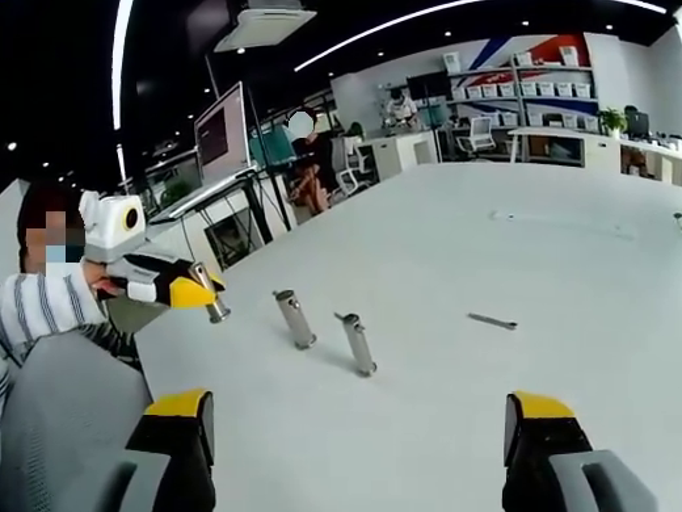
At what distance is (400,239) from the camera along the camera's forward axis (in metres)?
0.475

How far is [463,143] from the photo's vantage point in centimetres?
403.9

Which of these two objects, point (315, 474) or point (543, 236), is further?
point (543, 236)

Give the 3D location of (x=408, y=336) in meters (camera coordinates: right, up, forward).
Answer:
(0.067, -0.079, 0.261)

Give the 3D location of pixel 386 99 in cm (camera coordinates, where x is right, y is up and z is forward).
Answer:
(94.5, 337.3, 523.8)

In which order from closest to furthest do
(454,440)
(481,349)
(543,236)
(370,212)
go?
1. (454,440)
2. (481,349)
3. (543,236)
4. (370,212)

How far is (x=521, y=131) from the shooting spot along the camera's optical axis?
7.096ft

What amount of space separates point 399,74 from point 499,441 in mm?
6270

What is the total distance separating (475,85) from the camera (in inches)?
158.91

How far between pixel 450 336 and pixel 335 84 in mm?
6729

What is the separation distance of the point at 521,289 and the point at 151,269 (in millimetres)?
409

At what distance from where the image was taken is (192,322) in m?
0.401

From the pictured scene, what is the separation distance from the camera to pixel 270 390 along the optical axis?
0.239 m

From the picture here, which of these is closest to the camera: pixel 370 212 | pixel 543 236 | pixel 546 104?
pixel 543 236

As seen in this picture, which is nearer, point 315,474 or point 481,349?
point 315,474

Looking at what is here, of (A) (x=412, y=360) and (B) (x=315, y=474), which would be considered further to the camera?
(A) (x=412, y=360)

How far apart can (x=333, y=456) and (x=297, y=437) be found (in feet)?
0.121

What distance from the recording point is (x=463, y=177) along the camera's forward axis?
775 millimetres

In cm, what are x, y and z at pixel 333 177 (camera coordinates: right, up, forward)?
(-6.6, 70.9, 245.9)

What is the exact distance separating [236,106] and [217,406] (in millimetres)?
682

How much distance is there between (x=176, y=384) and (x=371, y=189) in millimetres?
767

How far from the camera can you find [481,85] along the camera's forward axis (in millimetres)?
3941

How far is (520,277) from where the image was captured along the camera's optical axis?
11.33 inches
